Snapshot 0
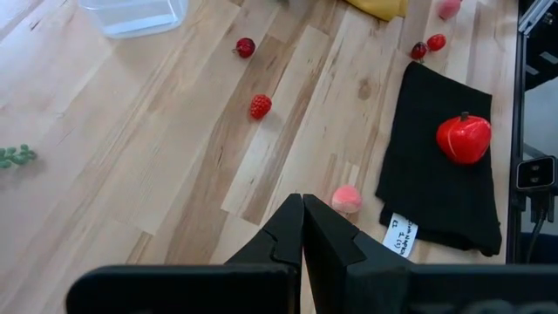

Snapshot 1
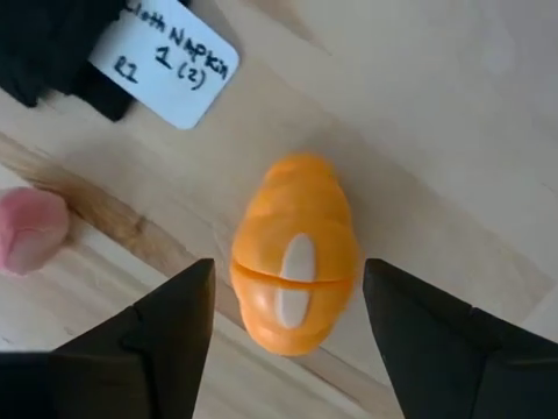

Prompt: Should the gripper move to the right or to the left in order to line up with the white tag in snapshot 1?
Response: left

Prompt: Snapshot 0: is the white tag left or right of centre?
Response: right

